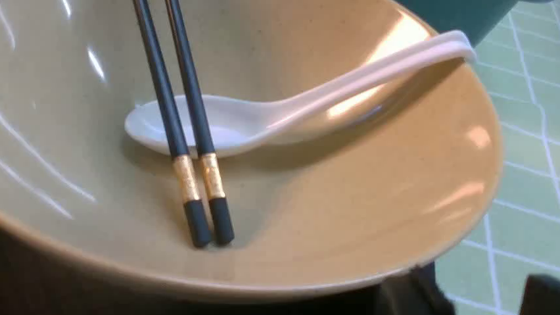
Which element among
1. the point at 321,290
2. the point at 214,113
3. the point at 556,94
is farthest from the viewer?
the point at 556,94

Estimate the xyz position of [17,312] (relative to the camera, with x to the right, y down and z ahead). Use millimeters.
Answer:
(-97, 57, 217)

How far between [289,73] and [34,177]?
0.444 feet

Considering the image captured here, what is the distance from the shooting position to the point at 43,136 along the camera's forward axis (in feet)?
0.818

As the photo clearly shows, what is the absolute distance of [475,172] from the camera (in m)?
0.211

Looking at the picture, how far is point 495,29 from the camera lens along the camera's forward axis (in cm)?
51.1

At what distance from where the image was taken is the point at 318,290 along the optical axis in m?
0.144

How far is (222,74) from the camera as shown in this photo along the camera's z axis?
0.305 metres

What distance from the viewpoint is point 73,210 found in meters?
0.234

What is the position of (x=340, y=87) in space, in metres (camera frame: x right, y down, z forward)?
(0.027, -0.031, 0.263)

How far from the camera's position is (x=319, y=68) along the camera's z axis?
301mm

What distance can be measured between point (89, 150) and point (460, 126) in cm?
15.9

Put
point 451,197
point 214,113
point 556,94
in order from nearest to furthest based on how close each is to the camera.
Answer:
1. point 451,197
2. point 214,113
3. point 556,94

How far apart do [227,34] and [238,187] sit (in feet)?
0.273

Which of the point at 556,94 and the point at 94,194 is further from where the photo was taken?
the point at 556,94

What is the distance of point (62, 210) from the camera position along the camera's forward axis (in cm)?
23.0

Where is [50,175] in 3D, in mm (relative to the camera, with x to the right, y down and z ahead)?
(-94, 8, 241)

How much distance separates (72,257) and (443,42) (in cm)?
17.6

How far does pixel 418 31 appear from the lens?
0.897 ft

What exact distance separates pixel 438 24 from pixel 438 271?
0.154 m

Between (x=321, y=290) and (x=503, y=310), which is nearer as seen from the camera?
(x=321, y=290)

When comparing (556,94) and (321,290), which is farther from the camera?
(556,94)
